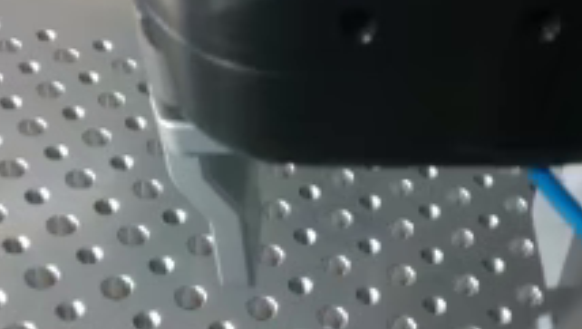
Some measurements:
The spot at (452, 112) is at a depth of 8.4 cm.
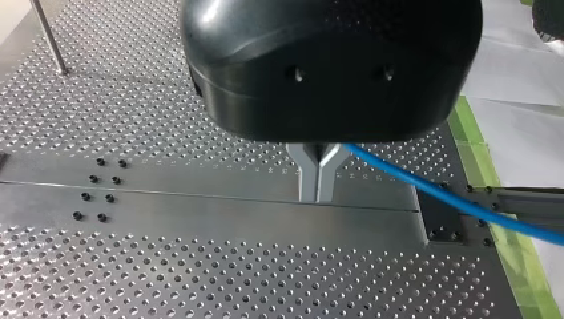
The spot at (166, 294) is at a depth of 45.5 cm.
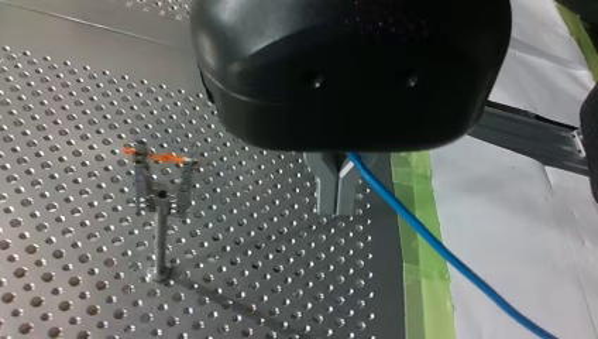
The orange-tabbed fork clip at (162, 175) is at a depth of 41.1 cm.
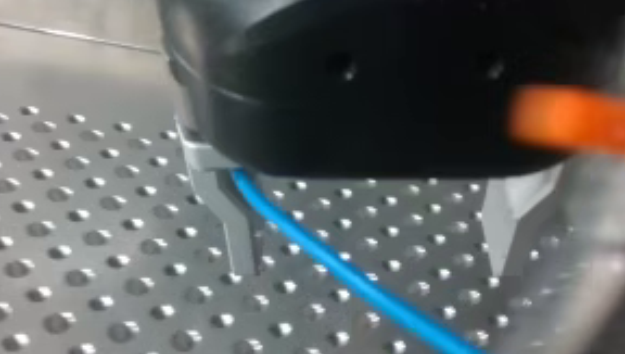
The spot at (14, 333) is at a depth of 20.6 cm.
